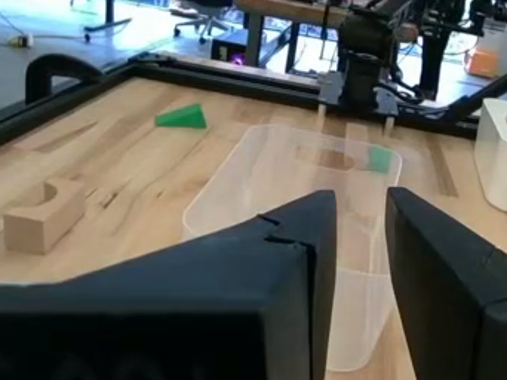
100 millimeters forward along the gripper axis — would that still leave it short of the pale wooden block near column 39, row 224?
1. No
2. Yes
2
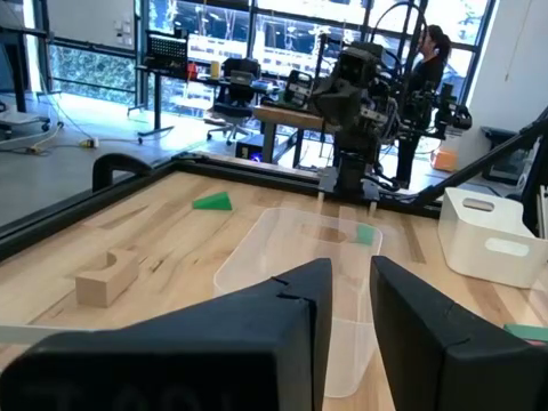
400 millimeters forward along the gripper axis — would that still leave it short of the pale wooden block near column 101, row 284?
1. No
2. Yes
1
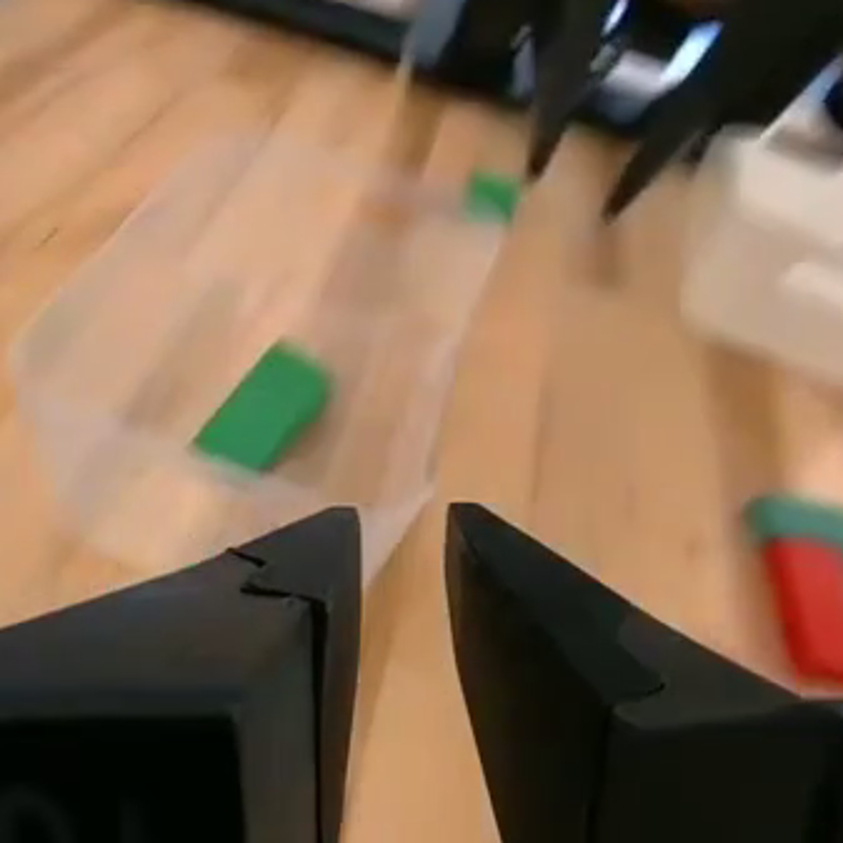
310 millimeters forward along the gripper axis — would that still leave it short of the red block near column 811, row 581?
1. Yes
2. No
2
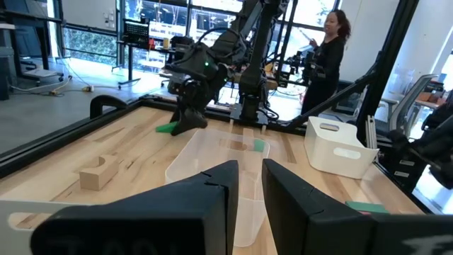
100 millimeters forward along the gripper axis — would that still leave it short of the pale wooden block near column 96, row 176?
1. Yes
2. No
1
